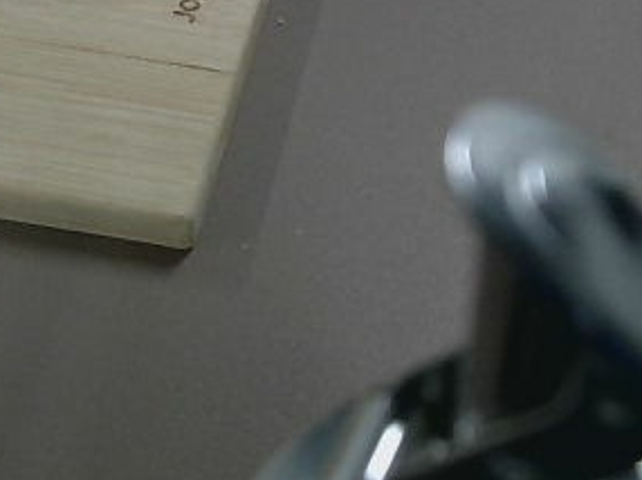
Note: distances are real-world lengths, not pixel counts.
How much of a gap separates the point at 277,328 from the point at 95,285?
0.188ft

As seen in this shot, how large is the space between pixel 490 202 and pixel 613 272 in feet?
0.070

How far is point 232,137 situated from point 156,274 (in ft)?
0.198

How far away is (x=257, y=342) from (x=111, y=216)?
0.060 m

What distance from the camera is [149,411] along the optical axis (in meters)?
0.298

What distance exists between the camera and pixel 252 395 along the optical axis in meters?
0.303

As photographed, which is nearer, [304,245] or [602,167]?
[304,245]

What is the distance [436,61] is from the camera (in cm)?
38.5

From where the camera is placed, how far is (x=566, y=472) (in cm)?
16.4

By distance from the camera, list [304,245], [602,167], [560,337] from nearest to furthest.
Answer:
1. [560,337]
2. [304,245]
3. [602,167]

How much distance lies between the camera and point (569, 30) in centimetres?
39.9

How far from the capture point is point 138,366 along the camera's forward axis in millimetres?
306

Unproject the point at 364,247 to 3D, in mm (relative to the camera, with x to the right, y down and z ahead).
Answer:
(14, 2, 335)

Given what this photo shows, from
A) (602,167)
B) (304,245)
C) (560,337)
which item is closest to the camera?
(560,337)

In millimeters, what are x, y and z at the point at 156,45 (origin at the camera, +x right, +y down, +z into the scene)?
(-57, -67, 359)

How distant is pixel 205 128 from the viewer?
338mm

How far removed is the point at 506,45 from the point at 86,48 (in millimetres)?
155

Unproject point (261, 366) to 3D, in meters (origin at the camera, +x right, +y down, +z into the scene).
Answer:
(-0.017, 0.037, 0.308)

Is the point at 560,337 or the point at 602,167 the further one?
the point at 602,167

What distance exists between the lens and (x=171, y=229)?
322mm

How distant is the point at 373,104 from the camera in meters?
0.371

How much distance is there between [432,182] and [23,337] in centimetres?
14.0
